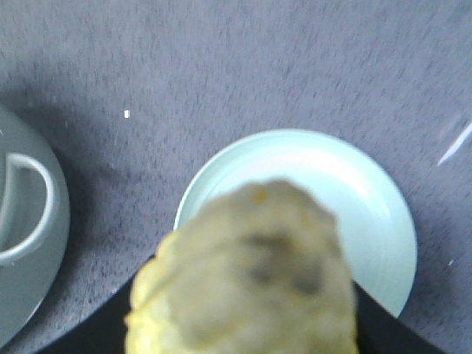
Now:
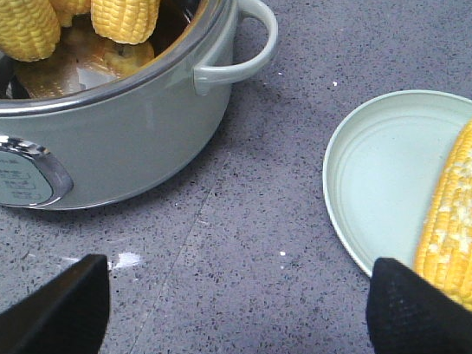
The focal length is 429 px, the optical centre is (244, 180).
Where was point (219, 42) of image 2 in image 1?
[2, 220]
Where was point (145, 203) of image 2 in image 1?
[26, 334]
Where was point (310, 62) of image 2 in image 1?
[151, 126]
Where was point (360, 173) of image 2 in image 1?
hidden
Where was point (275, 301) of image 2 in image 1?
out of view
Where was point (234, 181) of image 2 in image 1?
[103, 283]
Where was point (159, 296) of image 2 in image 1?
out of view
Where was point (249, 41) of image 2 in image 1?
[88, 122]
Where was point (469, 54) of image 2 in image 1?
[303, 63]
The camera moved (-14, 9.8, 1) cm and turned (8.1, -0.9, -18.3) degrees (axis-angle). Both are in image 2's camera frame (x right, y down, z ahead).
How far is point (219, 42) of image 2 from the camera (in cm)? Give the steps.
Same point in image 1: (2, 220)
Lens distortion: small
Corrected for the turn = (2, 220) rotated by (-8.1, 0.9, 18.3) degrees = (-2, 203)
Parallax in x = -2 - 219 = -221 px
Pixels from centre = -2 - 244 = -246 px
Depth = (focal length * move right - pixels from centre * move ahead) / parallax = (429 * (-14) - (-246) * 1) / (-221) = (-6006 - (-246)) / (-221) = -5760 / (-221) = 26.1 cm
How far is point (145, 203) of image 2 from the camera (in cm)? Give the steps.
Same point in image 1: (26, 334)
Lens distortion: small
Corrected for the turn = (26, 334) rotated by (-8.1, 0.9, 18.3) degrees = (-25, 323)
Parallax in x = -25 - 145 = -170 px
Pixels from centre = -25 - 244 = -269 px
Depth = (focal length * move right - pixels from centre * move ahead) / parallax = (429 * (-14) - (-269) * 1) / (-170) = (-6006 - (-269)) / (-170) = -5737 / (-170) = 33.7 cm
